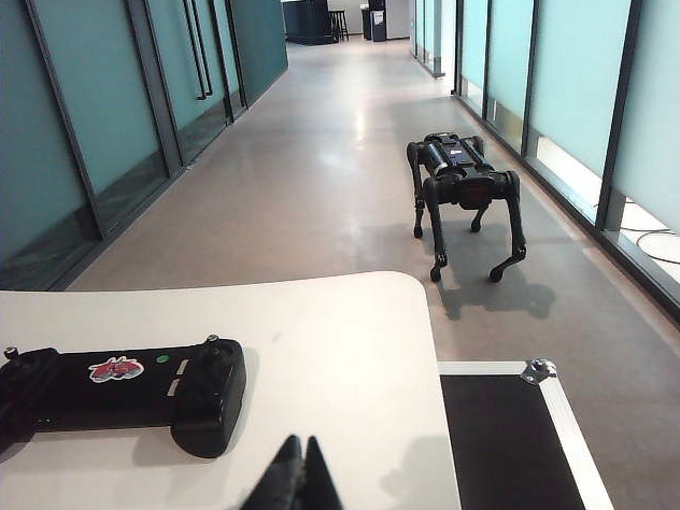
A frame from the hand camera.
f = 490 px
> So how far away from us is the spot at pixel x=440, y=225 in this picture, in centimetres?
About 164 cm.
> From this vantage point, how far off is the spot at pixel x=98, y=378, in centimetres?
About 43 cm.
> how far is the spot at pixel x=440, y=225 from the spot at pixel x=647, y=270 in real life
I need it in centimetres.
About 75 cm.
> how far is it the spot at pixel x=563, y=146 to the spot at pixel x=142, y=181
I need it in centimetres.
About 228 cm.
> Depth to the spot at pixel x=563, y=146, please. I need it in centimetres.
About 239 cm.
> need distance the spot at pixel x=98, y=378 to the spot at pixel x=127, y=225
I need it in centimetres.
About 237 cm.
